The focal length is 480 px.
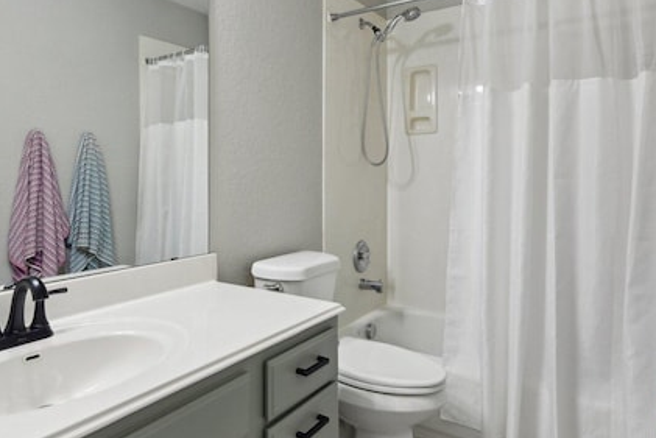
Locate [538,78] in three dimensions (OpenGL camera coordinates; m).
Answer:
(0.83, 0.56, -1.92)

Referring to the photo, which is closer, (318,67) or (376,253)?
(318,67)

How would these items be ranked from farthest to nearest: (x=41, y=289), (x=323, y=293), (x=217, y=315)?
(x=323, y=293) > (x=217, y=315) > (x=41, y=289)

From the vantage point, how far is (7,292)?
1.08m

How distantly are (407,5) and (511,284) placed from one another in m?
1.58

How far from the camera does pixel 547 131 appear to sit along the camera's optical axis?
76.7 inches

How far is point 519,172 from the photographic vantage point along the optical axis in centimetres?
196

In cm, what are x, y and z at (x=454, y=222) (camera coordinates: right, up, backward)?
(54, -1, -212)

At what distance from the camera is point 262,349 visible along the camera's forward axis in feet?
3.50

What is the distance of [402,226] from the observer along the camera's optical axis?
272 centimetres

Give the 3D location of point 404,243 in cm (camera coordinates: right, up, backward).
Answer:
(42, -13, -273)

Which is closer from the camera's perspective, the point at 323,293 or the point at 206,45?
the point at 206,45

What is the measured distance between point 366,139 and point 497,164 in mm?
736

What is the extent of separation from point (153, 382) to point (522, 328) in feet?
5.19

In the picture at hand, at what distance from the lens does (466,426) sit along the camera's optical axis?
85.8 inches

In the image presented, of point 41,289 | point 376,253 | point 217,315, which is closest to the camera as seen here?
point 41,289

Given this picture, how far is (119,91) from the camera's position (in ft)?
4.29

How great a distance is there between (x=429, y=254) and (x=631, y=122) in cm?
117

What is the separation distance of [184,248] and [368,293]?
1.28 meters

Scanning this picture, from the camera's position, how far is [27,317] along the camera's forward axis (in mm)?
1104

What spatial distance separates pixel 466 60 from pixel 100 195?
1576mm

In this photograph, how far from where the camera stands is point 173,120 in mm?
1472

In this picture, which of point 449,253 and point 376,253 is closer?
point 449,253
